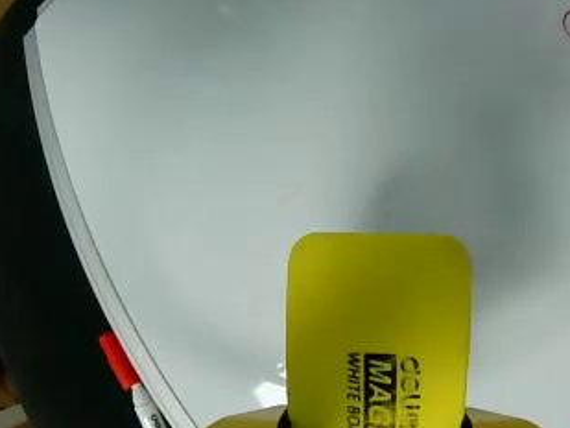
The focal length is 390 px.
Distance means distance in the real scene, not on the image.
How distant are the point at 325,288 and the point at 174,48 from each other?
0.690ft

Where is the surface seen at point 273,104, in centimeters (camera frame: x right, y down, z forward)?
(-0.8, -6.1, 21.3)

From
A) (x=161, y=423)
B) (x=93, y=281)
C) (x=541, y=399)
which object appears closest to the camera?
(x=541, y=399)

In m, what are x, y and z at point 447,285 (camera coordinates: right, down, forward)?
(0.040, 0.018, 0.090)

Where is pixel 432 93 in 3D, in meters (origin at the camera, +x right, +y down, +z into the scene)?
(0.076, -0.066, 0.191)

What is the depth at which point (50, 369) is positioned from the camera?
24.5 centimetres

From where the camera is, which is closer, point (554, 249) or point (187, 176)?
point (554, 249)

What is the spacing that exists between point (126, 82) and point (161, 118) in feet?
0.158

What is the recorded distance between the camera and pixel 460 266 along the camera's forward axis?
9.0cm

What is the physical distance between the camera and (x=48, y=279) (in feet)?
0.818

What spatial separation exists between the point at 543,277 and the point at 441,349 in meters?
0.124

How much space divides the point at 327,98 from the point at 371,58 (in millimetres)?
34

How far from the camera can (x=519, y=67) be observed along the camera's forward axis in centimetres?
17.9

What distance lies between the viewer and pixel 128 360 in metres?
0.223

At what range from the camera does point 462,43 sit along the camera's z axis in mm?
189

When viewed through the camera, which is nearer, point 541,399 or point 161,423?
point 541,399

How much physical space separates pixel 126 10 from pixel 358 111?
8.09 inches

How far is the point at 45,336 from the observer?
248mm

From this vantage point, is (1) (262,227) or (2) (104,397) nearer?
(1) (262,227)

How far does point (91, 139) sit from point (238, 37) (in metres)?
0.122

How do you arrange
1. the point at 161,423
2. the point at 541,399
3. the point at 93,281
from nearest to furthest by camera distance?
1. the point at 541,399
2. the point at 161,423
3. the point at 93,281

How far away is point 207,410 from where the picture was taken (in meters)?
0.206

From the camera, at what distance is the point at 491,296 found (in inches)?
6.78
